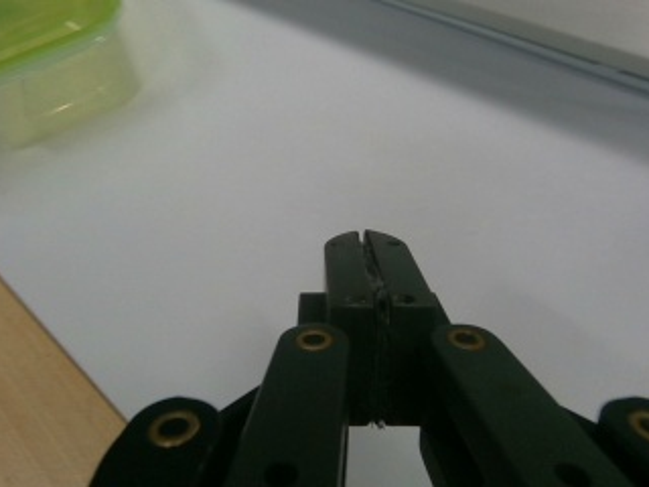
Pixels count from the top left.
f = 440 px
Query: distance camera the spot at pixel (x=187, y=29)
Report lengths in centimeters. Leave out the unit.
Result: 27.8
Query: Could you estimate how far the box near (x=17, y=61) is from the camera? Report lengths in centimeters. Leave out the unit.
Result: 19.9
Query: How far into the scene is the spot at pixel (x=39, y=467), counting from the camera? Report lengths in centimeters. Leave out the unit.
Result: 17.1
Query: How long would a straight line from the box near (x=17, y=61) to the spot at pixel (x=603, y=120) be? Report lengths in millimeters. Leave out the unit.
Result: 267
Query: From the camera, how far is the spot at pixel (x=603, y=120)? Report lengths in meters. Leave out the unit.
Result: 0.197
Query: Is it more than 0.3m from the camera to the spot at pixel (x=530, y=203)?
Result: Nope.
